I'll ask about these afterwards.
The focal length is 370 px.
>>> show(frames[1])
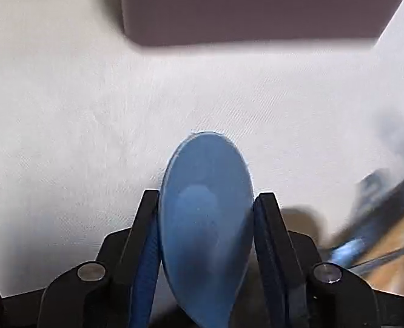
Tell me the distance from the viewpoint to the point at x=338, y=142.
19 cm.

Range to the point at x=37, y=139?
18 cm or so.

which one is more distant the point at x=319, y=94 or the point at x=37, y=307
My answer is the point at x=319, y=94.

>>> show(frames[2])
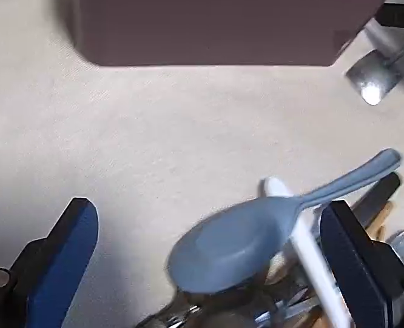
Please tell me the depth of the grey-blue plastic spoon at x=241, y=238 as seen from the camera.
About 16 cm.

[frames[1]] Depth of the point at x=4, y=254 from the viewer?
About 15 cm.

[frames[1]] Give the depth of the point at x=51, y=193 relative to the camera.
The point at x=51, y=193 sits about 16 cm away.

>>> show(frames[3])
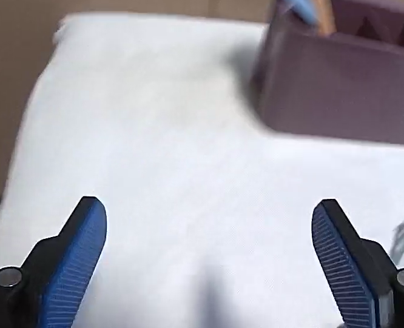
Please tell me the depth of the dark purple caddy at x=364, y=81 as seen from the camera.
25 cm, roughly.

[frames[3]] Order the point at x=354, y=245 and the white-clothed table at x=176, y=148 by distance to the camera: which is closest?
The point at x=354, y=245 is nearer the lens.

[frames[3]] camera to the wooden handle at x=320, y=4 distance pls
Roughly 26 cm.

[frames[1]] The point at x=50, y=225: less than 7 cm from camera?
no

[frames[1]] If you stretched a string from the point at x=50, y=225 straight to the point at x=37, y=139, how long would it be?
Close to 5 cm.

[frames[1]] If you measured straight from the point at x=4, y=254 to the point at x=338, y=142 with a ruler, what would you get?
I get 17 cm.

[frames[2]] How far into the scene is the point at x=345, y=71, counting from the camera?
The camera is 24 cm from the point at x=345, y=71.

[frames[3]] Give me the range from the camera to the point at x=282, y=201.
Close to 26 cm.

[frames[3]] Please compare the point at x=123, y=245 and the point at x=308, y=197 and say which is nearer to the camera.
The point at x=123, y=245 is the nearer one.

